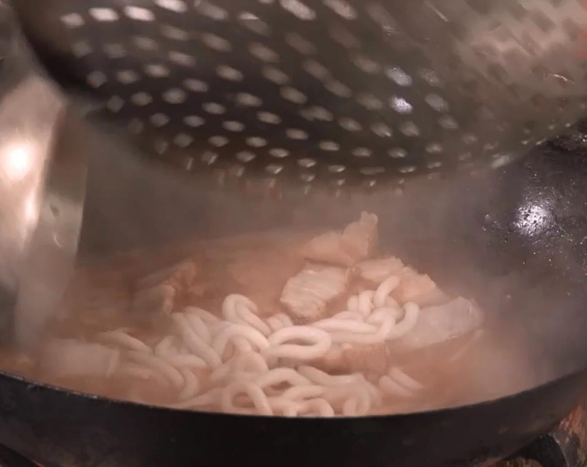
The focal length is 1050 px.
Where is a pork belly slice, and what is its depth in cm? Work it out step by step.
Position in the image: (441, 325)
Opposite edges: (390, 347), (478, 308)
Size in pixels = sqrt((478 - 390)**2 + (347 - 308)**2) = 96 px
True size ~ 4.5 cm
Depth = focal length * true size / size in pixels = 1050 * 4.5 / 96 = 49.2 cm
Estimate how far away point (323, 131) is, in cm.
40.2
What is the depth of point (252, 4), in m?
0.358
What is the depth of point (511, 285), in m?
0.507
